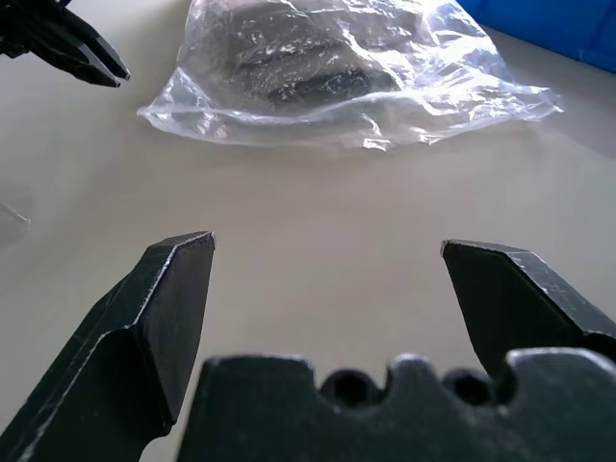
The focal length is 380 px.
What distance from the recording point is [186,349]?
0.250ft

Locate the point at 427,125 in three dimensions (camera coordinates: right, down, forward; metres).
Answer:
(0.086, -0.071, 0.259)

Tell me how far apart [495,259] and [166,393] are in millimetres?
67

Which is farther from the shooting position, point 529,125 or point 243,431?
point 529,125

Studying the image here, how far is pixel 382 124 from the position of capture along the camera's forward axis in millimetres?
260

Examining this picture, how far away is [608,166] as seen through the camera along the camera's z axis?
233 mm

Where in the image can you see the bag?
[473, 91]

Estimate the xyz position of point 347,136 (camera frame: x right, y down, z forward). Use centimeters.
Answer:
(3.0, -6.3, 25.6)

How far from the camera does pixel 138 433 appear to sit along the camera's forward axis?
0.208 feet

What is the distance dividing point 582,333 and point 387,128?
8.60 inches

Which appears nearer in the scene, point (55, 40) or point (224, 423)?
point (224, 423)

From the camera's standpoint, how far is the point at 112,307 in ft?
0.20

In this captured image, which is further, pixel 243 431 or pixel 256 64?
pixel 256 64

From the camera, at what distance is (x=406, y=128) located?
25.7 cm

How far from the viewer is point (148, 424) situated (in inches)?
2.60

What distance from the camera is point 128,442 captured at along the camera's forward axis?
2.39 inches
